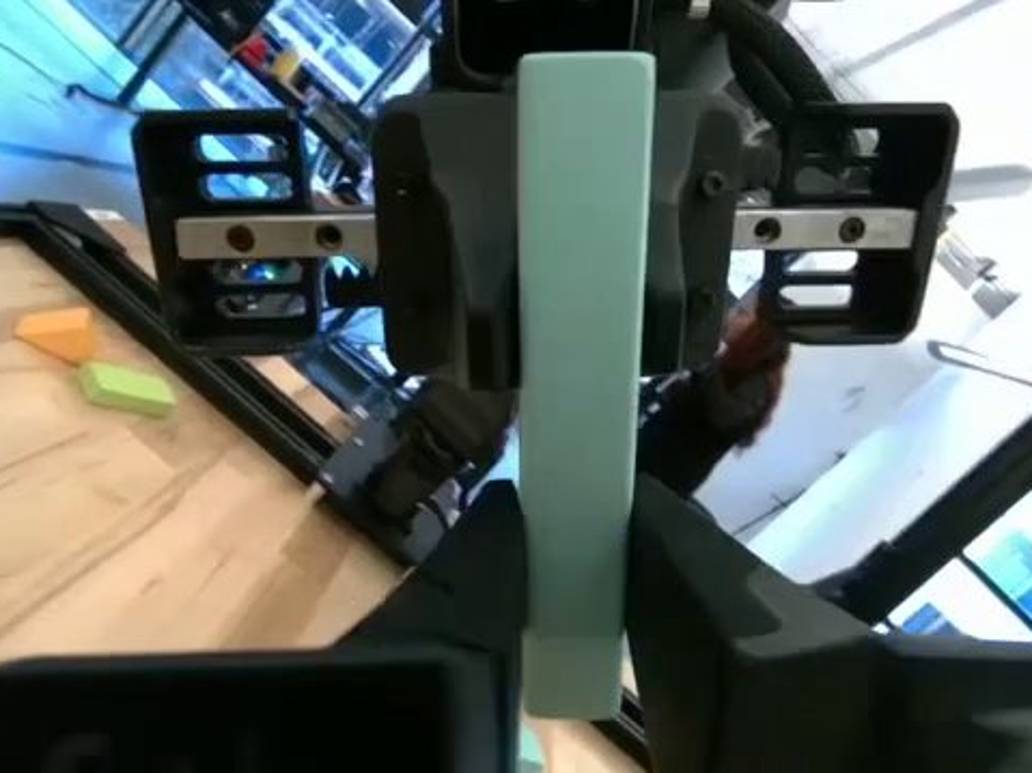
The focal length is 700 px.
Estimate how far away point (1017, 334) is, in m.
4.034
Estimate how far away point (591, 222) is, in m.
0.081
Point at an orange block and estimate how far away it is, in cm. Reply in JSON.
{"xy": [54, 330], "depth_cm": 47.0}
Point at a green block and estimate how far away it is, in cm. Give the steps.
Location: (123, 388)
Opposite edges: (81, 380), (174, 398)
Size in pixels = sqrt((174 - 81)^2 + (398 - 380)^2) = 95 px
Real size ≈ 6.2 cm
Distance = focal length * real size / size in pixels = 700 * 6.2 / 95 = 45.7 cm
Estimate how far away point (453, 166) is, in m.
0.130
